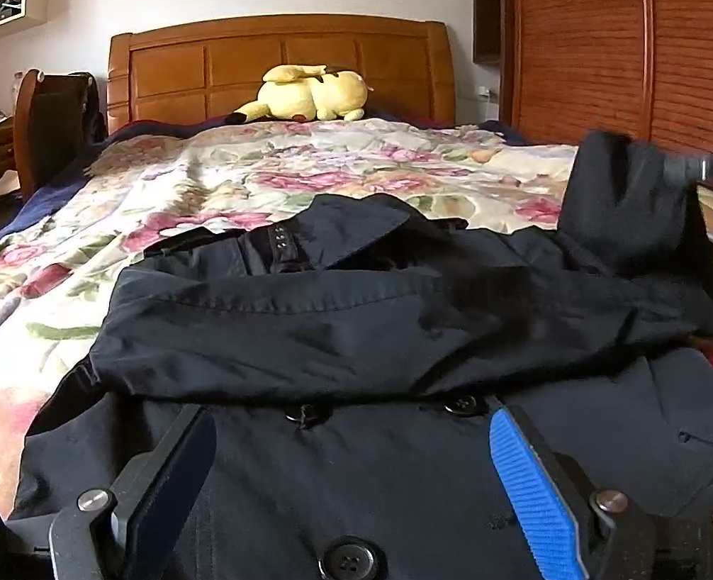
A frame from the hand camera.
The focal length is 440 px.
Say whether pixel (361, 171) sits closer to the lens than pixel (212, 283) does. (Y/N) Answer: N
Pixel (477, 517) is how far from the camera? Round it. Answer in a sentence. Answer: It's 7 in away.
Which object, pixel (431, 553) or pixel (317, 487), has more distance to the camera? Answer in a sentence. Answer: Pixel (317, 487) is further away.
